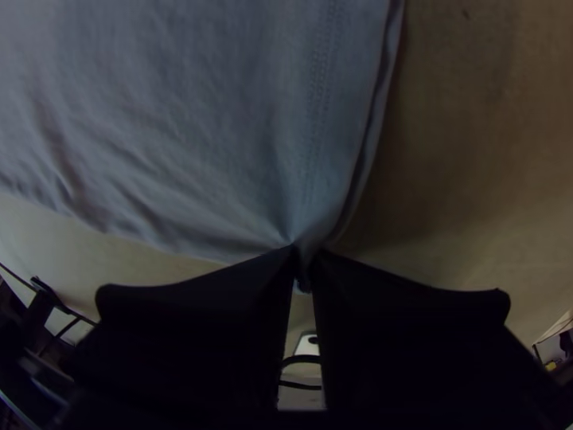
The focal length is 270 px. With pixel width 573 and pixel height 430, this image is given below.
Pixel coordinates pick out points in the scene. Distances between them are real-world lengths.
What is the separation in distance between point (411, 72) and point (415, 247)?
7.6 centimetres

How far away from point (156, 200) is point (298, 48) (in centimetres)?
7.6

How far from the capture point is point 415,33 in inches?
2.37

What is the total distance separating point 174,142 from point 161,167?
0.012m

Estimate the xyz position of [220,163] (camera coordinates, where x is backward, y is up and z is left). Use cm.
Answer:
(-8.7, 1.6, 2.2)

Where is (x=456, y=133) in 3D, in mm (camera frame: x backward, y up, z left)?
(-78, 27, -59)

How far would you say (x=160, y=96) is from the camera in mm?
74

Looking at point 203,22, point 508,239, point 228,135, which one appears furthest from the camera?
point 508,239

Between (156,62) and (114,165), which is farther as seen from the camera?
(114,165)

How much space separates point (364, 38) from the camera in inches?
2.29

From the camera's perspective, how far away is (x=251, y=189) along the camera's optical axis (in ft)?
0.301

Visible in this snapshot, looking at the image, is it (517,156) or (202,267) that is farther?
(202,267)

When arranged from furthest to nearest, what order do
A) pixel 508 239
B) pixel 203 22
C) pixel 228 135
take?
pixel 508 239
pixel 228 135
pixel 203 22

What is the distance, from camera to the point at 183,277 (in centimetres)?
14.2

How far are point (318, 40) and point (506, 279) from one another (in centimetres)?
17.1

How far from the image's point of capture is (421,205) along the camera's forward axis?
0.098 metres

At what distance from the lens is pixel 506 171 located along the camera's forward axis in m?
0.084

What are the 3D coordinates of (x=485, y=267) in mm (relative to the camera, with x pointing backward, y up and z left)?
(-121, -33, -108)

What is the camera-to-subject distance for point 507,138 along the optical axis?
0.249 ft

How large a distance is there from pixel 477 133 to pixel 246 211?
88 mm

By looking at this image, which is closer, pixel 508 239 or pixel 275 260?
pixel 275 260

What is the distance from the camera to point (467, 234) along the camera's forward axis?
106 millimetres
